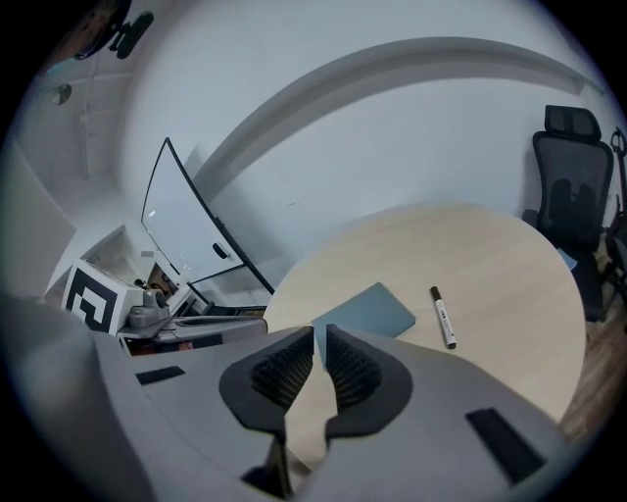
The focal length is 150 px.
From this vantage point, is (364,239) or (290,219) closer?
(364,239)

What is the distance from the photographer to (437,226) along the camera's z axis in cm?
47.7

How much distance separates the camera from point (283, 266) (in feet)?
4.37

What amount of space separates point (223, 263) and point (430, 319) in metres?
1.21

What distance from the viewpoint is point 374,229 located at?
697 mm

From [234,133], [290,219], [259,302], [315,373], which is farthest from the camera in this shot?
[259,302]

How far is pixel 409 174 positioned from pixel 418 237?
0.43 meters

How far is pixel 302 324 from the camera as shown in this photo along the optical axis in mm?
440

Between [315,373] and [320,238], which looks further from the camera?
[320,238]

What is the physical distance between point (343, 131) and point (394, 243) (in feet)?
2.07

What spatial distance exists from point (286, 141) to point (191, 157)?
0.71 metres

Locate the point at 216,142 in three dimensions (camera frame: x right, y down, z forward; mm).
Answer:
(-598, -651, 675)

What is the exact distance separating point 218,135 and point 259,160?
0.29m

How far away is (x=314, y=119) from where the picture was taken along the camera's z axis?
0.64 metres

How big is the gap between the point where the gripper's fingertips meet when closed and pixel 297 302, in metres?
0.46

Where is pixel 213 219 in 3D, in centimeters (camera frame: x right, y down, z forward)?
(-63.5, -19.4, 80.4)

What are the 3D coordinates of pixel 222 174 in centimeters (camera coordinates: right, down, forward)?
(-70.9, -58.7, 95.5)

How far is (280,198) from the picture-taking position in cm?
96.6

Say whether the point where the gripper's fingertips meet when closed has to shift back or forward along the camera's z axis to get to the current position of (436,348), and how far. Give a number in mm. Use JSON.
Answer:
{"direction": "forward", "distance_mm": 103}

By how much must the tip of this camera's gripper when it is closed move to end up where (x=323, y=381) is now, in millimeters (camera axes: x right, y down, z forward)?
(26, 241, 159)

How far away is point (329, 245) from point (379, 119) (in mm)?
721

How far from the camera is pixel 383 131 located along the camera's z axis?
596mm

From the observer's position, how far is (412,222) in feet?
1.93

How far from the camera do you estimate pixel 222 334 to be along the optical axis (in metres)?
0.11

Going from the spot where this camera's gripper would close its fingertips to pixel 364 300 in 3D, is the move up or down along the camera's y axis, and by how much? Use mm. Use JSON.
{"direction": "down", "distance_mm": 91}

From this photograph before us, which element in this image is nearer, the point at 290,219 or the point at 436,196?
the point at 436,196

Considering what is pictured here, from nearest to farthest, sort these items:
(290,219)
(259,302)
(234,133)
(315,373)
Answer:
(315,373)
(234,133)
(290,219)
(259,302)
